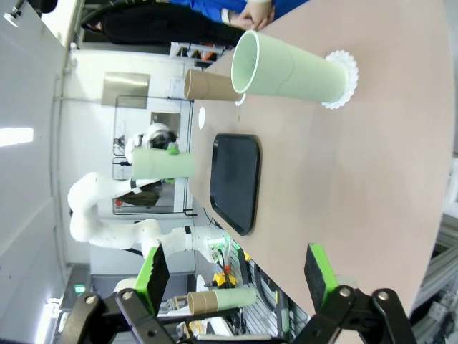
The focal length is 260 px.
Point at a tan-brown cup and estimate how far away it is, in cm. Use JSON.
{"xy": [207, 84], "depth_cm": 65.2}
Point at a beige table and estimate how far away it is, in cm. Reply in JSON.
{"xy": [358, 185], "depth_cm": 33.8}
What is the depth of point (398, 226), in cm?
27.2
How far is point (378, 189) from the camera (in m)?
0.304
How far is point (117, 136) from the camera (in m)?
4.050
